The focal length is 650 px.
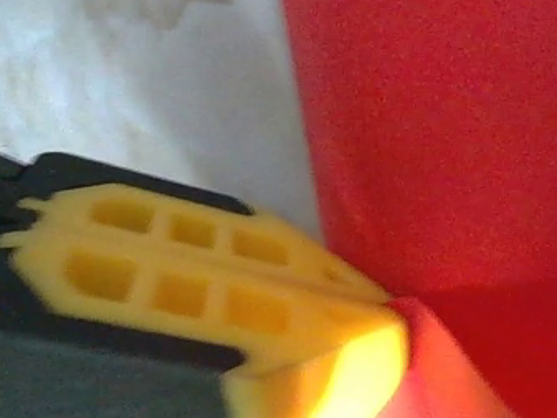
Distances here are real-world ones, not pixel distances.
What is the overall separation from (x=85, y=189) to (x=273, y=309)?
0.132 ft

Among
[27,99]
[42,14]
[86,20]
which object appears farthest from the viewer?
[27,99]

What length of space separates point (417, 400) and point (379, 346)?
0.020 metres

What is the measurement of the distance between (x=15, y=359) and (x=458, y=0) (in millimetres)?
75

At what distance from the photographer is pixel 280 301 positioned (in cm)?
10.4

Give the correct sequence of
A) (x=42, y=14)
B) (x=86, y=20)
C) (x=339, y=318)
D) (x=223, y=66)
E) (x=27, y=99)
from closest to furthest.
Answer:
(x=339, y=318) → (x=223, y=66) → (x=86, y=20) → (x=42, y=14) → (x=27, y=99)

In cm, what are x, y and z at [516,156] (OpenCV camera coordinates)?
(3.3, -0.7, 8.8)

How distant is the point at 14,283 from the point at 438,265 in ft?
0.208

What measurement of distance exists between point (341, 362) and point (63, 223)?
4.9 cm

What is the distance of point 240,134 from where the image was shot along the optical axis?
14.6cm

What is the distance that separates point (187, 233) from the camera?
11.9 cm

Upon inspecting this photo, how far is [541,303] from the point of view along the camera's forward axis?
0.296 feet

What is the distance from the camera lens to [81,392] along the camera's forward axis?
0.284 feet

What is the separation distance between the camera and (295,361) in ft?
0.305

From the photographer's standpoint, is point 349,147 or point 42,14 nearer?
point 349,147

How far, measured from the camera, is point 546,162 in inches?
3.32

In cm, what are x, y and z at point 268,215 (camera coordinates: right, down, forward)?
(-0.2, 0.1, 12.8)

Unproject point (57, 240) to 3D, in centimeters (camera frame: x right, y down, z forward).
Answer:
(-3.3, 0.5, 10.3)

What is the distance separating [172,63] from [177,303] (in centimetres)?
7.8

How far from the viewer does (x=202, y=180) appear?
16.5 cm

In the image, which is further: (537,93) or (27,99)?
(27,99)

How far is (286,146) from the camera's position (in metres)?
0.133
